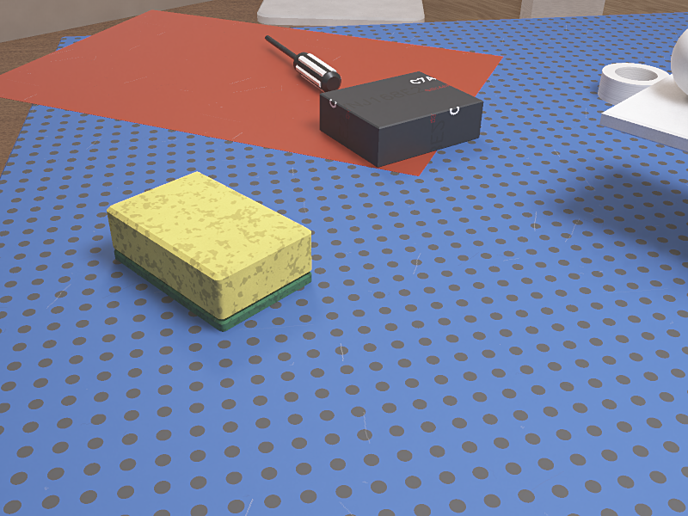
So how far away from us is the sponge at (211, 248) in this picture (meters)?
Answer:
0.342
Given 1 metre, is the screwdriver at (311, 68) nearer the camera than that? Yes or no?
Answer:
Yes
Depth to the box at (400, 117), please. Measure in meters.
Answer:
0.481
Say how far the box at (400, 117) is from the screwdriver at (311, 68). Measure in meters.
Answer:
0.142
Report the depth value at the spot at (490, 248). Measure in meters.
Answer:
0.404
The spot at (118, 227) is how far from the camera (meters)?
Answer:
0.372
How far is the spot at (307, 76) from me, looking through this camera (meters)?
Answer:
0.600
